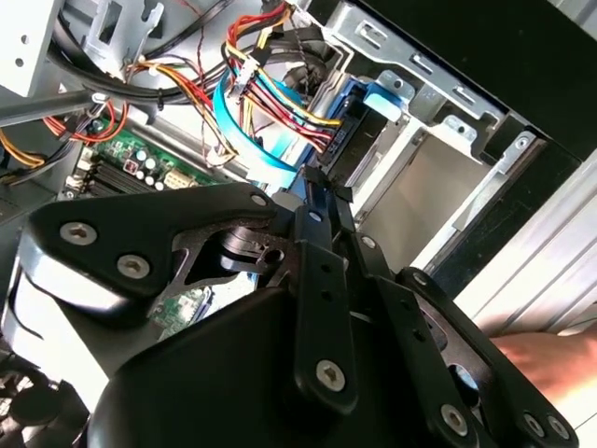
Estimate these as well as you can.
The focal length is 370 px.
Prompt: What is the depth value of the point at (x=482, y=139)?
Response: About 6.4 inches

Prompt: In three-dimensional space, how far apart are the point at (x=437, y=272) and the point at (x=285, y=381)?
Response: About 5.3 inches

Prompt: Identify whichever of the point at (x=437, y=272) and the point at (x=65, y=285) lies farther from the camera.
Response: The point at (x=437, y=272)

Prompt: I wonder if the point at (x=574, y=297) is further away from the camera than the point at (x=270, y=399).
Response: Yes

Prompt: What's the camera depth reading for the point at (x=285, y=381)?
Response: About 2.5 inches

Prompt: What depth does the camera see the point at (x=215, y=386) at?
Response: About 2.4 inches

